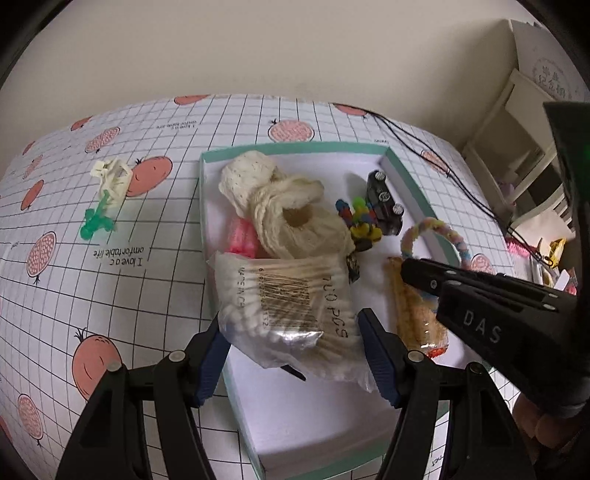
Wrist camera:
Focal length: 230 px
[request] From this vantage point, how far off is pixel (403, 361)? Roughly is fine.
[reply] 71 millimetres
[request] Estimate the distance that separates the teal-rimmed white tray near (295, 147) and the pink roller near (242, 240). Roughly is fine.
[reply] 128 millimetres
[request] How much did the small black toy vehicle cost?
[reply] Can't tell from the photo
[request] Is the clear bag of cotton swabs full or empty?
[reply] Full
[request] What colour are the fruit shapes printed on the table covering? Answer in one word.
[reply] Pink
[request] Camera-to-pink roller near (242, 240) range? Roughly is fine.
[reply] 166 millimetres
